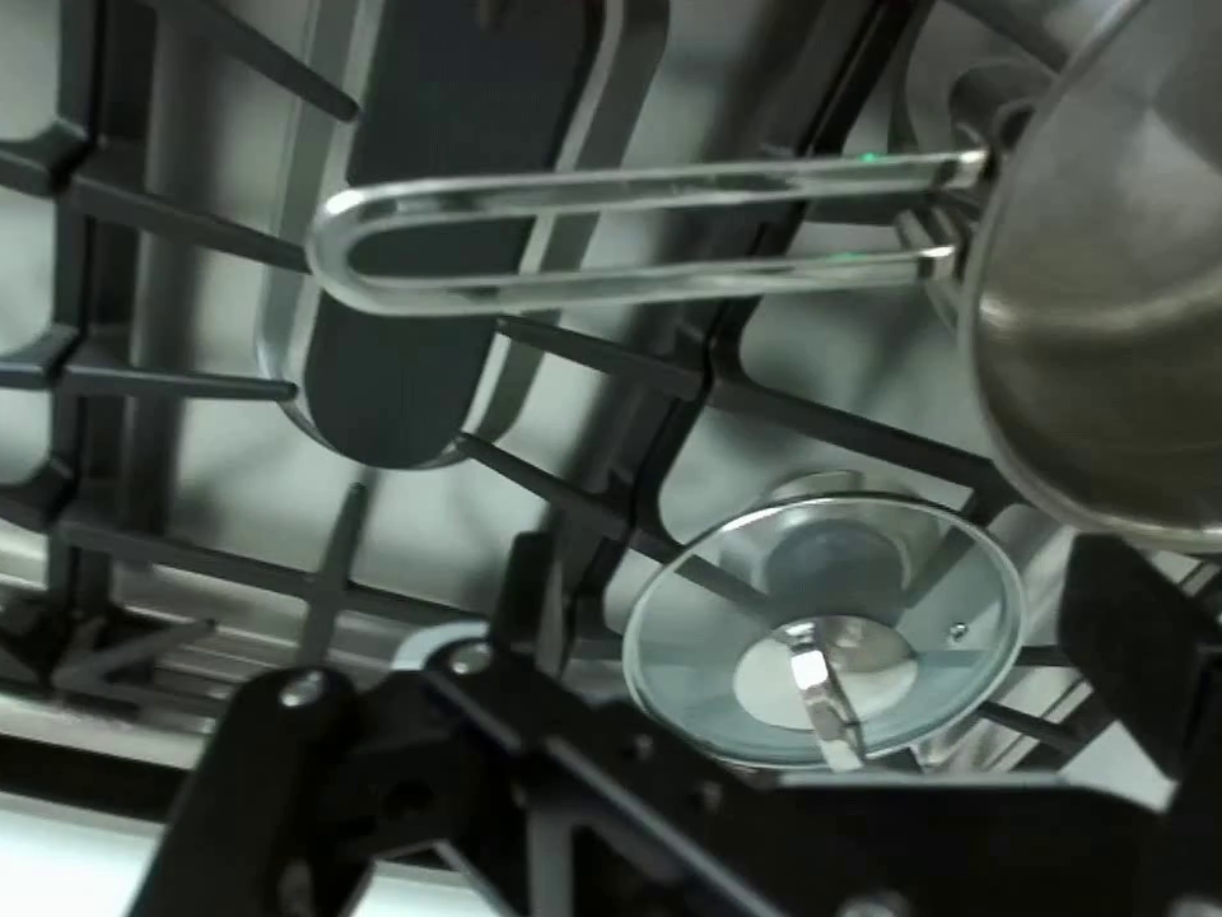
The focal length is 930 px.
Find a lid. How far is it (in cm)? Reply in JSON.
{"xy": [822, 645], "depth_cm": 40.1}
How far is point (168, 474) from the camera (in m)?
0.40
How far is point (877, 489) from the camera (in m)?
0.39
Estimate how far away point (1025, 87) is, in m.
0.23
